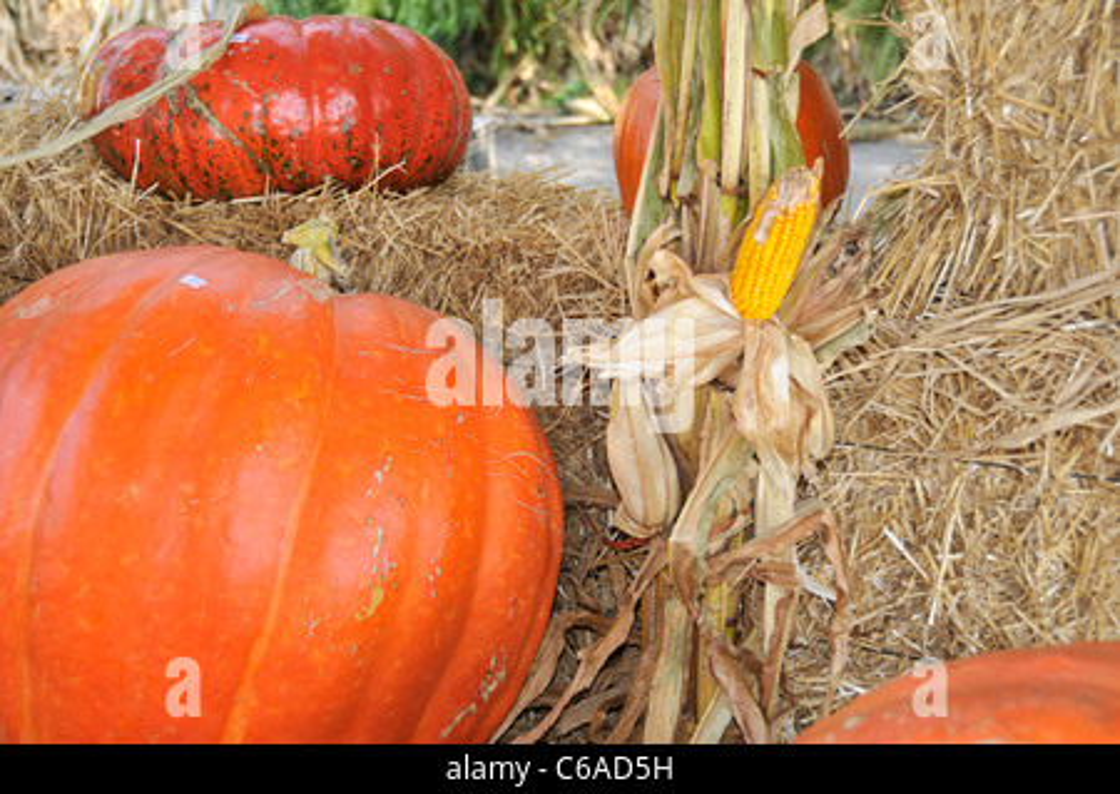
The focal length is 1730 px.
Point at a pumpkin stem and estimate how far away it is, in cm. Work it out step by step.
Pixel: (317, 250)
Edges: (299, 225), (344, 289)
Apparent size = sqrt((344 - 299)^2 + (289 - 225)^2) = 78 px
Real size: about 7.2 cm
Depth = focal length * real size / apparent size = 1730 * 7.2 / 78 = 159.7 cm
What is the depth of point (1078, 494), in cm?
140.8
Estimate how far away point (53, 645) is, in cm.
134.8
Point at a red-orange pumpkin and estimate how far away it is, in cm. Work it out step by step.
Pixel: (282, 108)
Edges: (88, 113), (466, 108)
Apparent size = sqrt((466 - 88)^2 + (113 - 108)^2) = 378 px
Real size: about 41.2 cm
Depth = focal length * real size / apparent size = 1730 * 41.2 / 378 = 188.6 cm
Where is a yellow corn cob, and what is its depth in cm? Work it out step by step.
Pixel: (775, 245)
Edges: (745, 317), (805, 170)
Apparent size = sqrt((805 - 745)^2 + (317 - 170)^2) = 159 px
Real size: about 12.8 cm
Depth = focal length * real size / apparent size = 1730 * 12.8 / 159 = 139.3 cm
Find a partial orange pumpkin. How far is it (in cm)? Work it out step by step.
Pixel: (807, 125)
Edges: (616, 133), (842, 133)
Apparent size = 842 - 616 = 226 px
Real size: about 25.3 cm
Depth = focal length * real size / apparent size = 1730 * 25.3 / 226 = 193.7 cm
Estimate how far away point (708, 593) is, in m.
1.507
